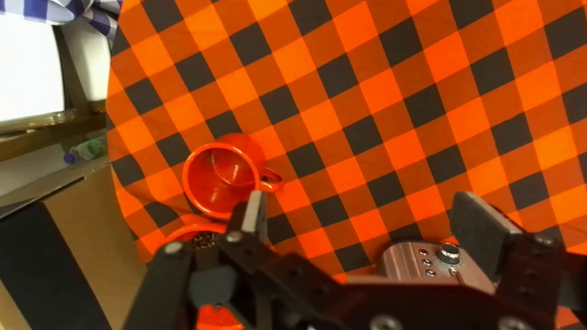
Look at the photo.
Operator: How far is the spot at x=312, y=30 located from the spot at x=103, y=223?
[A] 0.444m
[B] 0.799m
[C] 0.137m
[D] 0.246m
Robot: [B]
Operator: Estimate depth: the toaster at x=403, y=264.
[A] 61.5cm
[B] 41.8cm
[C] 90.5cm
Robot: [B]
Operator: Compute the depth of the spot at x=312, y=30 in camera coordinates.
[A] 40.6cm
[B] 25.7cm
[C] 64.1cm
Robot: [A]
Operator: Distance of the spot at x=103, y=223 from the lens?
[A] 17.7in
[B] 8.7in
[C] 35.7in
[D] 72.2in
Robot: [C]
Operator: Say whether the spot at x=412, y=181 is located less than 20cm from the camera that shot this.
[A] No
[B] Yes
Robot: [A]
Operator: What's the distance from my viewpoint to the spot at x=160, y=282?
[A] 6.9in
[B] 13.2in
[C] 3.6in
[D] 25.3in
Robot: [C]
